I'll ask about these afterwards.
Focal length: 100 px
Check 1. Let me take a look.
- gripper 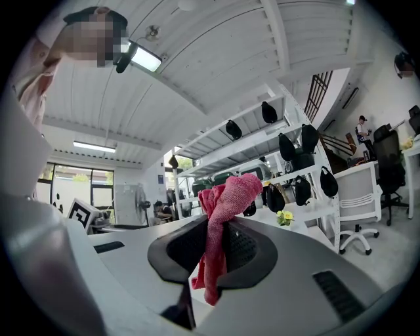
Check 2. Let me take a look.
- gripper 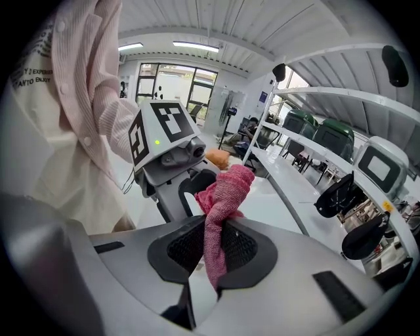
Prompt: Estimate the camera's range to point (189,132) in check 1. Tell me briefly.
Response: 8.0 ft or so.

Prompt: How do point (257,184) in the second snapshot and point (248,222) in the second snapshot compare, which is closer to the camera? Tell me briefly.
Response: Going with point (248,222) in the second snapshot.

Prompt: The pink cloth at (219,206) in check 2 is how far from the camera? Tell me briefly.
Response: Around 0.3 ft.

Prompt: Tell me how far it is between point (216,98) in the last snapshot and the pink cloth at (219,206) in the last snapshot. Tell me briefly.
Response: Close to 14.1 ft.

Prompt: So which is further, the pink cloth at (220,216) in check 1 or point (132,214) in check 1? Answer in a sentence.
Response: My answer is point (132,214) in check 1.

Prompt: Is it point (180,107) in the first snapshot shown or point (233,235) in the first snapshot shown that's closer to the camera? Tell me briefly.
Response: Closer: point (233,235) in the first snapshot shown

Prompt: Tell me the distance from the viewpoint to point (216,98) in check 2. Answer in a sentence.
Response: Its depth is about 11.2 ft.

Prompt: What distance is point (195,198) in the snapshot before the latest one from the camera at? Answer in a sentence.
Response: It's roughly 4.4 ft from the lens.

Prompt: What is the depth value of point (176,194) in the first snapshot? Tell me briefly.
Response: Roughly 5.1 ft from the viewpoint.

